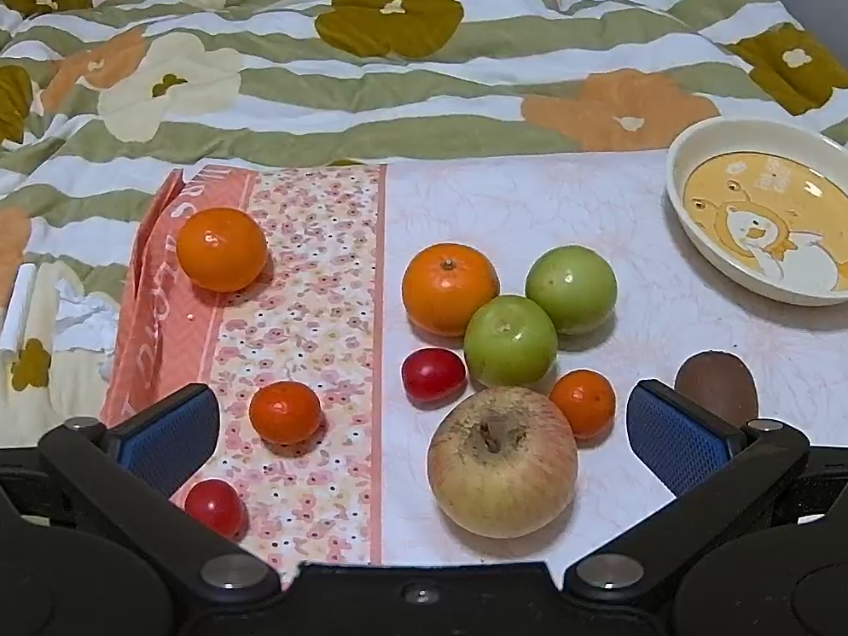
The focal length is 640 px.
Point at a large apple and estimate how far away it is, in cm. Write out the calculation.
Location: (501, 458)
Opposite edges: (427, 462), (577, 462)
Size in the image = 577 - 427 = 150 px
Physical size ≈ 6.9 cm
Depth = focal length × physical size / size in the image = 640 × 6.9 / 150 = 29.4 cm
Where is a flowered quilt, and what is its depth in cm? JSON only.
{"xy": [46, 114], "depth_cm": 96.7}
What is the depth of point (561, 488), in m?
0.27
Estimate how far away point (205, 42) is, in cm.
104.4
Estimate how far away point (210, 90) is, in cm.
93.9
